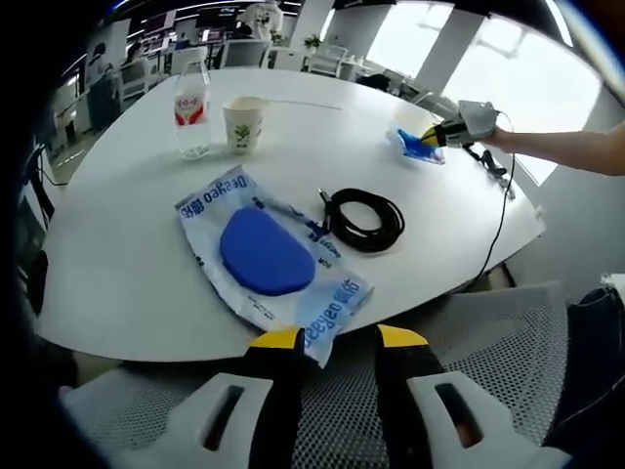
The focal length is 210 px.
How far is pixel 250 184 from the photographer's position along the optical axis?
232 mm

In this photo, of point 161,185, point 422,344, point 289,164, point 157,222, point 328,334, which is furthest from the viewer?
point 289,164

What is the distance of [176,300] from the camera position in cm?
14.6

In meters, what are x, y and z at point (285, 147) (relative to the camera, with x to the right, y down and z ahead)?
(-0.083, -0.165, 0.327)

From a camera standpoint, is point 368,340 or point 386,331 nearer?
point 386,331

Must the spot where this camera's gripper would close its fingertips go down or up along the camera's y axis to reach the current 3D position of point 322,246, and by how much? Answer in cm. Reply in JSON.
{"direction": "up", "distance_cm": 4.5}

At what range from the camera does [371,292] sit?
0.704 ft

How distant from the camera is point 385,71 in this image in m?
2.095

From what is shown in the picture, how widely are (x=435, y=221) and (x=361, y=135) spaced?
272 mm

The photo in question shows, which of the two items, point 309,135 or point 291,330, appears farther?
point 309,135

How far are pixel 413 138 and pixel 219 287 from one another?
47.2 centimetres

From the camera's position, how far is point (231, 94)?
0.434 metres

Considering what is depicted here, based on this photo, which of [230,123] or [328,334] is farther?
[230,123]

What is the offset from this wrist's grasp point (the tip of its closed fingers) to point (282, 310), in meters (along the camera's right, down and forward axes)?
(-0.040, 0.008, 0.041)

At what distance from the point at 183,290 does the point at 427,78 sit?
10.978 feet

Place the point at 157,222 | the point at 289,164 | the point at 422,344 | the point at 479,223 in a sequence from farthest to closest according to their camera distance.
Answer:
the point at 479,223
the point at 289,164
the point at 157,222
the point at 422,344

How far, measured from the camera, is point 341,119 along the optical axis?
1.565 ft

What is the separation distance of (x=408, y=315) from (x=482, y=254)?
24.3 centimetres

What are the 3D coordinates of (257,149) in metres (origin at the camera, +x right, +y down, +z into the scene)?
(-0.125, -0.151, 0.301)

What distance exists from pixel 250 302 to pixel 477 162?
1.088 m

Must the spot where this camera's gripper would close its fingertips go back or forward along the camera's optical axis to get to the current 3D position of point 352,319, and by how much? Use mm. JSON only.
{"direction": "forward", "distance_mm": 66}

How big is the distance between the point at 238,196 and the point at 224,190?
0.020 m

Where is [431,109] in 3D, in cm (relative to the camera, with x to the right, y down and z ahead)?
(105.0, -141.0, 170.4)

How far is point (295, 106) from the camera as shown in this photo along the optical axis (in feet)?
1.494

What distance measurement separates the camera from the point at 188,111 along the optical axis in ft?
0.601

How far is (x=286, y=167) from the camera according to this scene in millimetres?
294

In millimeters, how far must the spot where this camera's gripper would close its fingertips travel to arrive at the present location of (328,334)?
41
